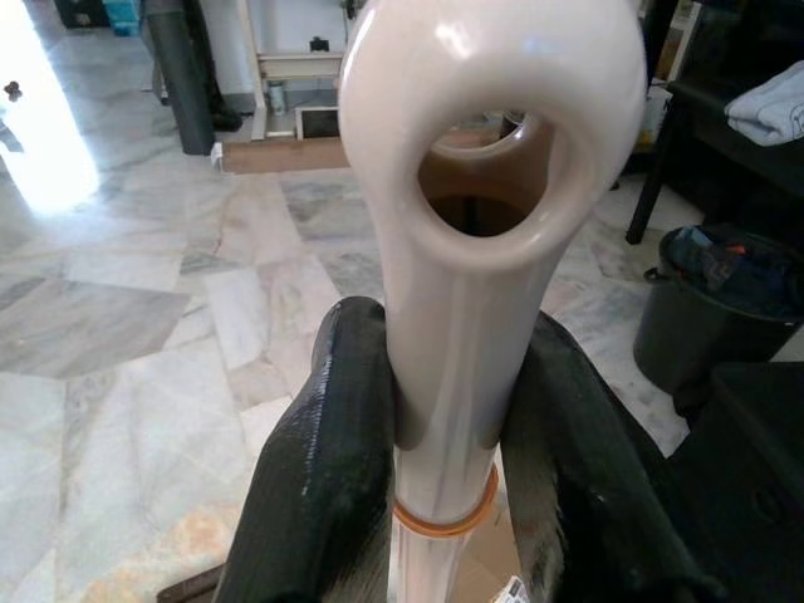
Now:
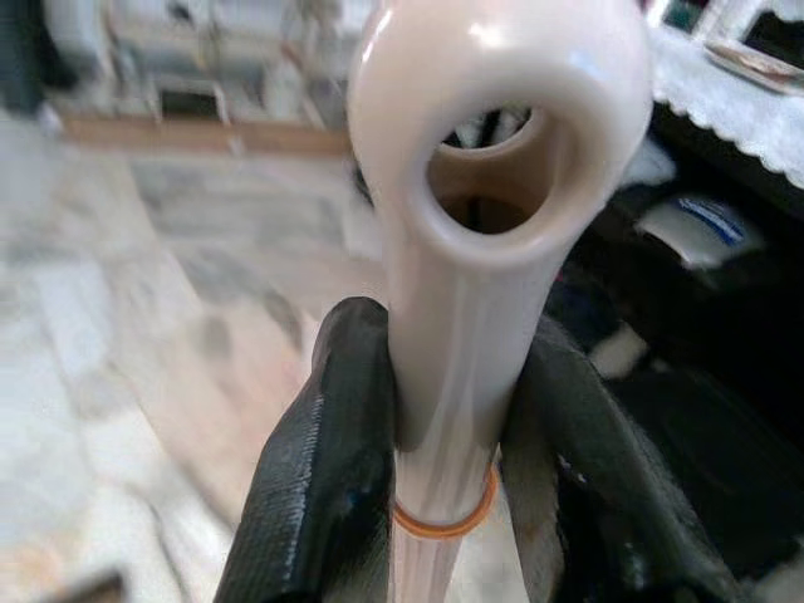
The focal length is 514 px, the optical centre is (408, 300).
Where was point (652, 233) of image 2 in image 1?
out of view
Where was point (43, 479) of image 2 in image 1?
[211, 458]
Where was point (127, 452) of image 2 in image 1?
hidden
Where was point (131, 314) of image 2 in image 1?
[281, 313]
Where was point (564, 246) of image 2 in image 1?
on the gripper
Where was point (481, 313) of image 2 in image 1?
moved
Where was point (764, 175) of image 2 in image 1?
out of view
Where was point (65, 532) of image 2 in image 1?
[229, 506]
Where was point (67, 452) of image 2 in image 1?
[229, 435]
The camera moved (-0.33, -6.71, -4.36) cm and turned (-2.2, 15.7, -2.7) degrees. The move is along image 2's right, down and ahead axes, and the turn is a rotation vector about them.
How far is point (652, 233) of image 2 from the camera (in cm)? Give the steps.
Same point in image 1: out of view, so can't triangulate
Depth: about 101.0 cm
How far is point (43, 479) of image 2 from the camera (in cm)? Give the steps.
Same point in image 1: (211, 458)
Lens distortion: small
Without the rotation = (211, 458) rotated by (2.2, -15.7, 2.7) degrees = (21, 446)
Disparity in y = 446 - 479 = -33 px
Pixels from centre = 446 - 300 = 146 px
Depth = (focal length * move down - pixels from centre * move ahead) / disparity = (514 * (-6.71) - 146 * (-4.36)) / (-33) = (-3448.94 - (-636.56)) / (-33) = -2812.38 / (-33) = 85.2 cm
